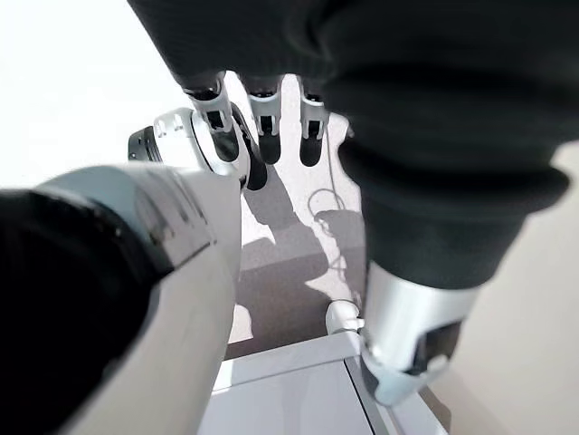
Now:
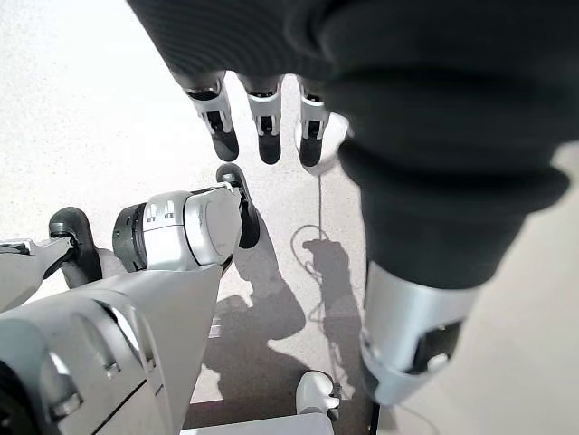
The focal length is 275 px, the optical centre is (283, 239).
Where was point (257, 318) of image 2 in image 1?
[279, 258]
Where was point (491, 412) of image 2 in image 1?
[517, 300]
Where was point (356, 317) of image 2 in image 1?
hidden
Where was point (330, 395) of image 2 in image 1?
[357, 317]
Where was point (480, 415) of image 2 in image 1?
[506, 305]
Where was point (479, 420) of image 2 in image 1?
[506, 309]
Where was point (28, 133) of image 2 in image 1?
[23, 100]
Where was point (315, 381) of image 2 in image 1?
[342, 308]
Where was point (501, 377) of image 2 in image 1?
[526, 263]
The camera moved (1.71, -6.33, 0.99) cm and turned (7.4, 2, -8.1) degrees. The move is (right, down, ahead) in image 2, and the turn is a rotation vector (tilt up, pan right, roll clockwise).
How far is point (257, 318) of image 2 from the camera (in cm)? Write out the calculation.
Match in image 1: (279, 258)
Lens distortion: small
With the camera's turn undone = (279, 258) rotated by (-7.4, -2, 8.1) degrees = (264, 293)
Parallax in y = 293 - 318 = -25 px
Pixels from centre = 293 - 239 = 54 px
Depth = (focal length * move down - pixels from centre * move ahead) / parallax = (275 * (-6.33) - 54 * 0.99) / (-25) = (-1740.75 - 53.46) / (-25) = -1794.21 / (-25) = 71.8 cm
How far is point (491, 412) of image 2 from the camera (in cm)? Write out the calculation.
Match in image 1: (517, 300)
Lens distortion: small
With the camera's turn undone = (517, 300) rotated by (-7.4, -2, 8.1) degrees = (498, 369)
Parallax in y = 369 - 412 = -43 px
Pixels from centre = 369 - 239 = 130 px
Depth = (focal length * move down - pixels from centre * move ahead) / parallax = (275 * (-6.33) - 130 * 0.99) / (-43) = (-1740.75 - 128.7) / (-43) = -1869.45 / (-43) = 43.5 cm
